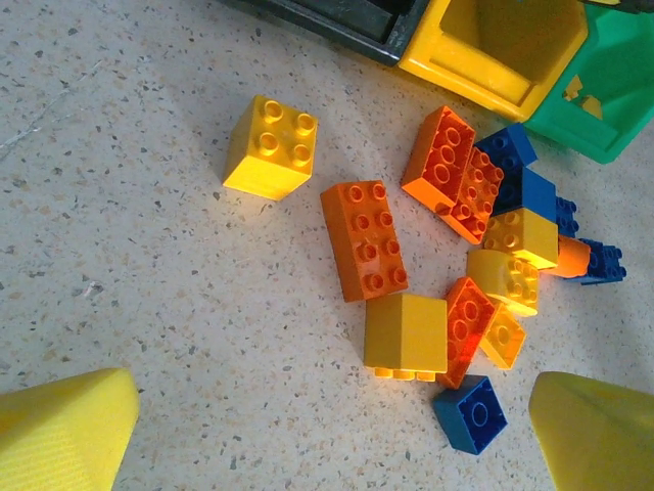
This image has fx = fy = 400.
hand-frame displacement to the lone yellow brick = Left: 2.8 cm / up: 3.2 cm / forward: 10.5 cm
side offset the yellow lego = Right: 3.7 cm
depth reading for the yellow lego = 19.9 cm
